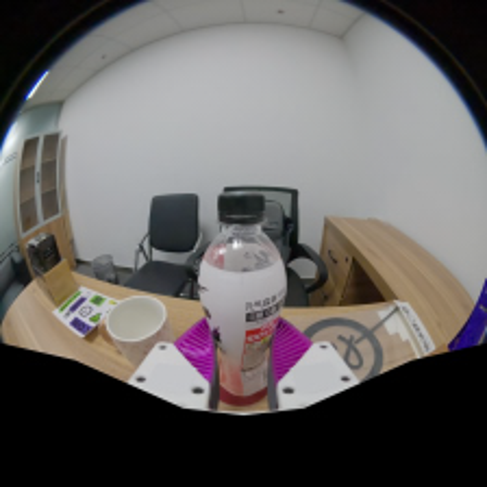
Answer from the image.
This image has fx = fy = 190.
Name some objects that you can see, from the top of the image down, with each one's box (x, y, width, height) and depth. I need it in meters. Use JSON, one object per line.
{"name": "black office chair", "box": [224, 187, 104, 120], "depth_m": 0.883}
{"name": "black office chair", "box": [126, 193, 76, 105], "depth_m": 1.206}
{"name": "wooden cabinet", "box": [311, 224, 74, 83], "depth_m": 0.680}
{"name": "white cup", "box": [107, 296, 67, 69], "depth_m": 0.242}

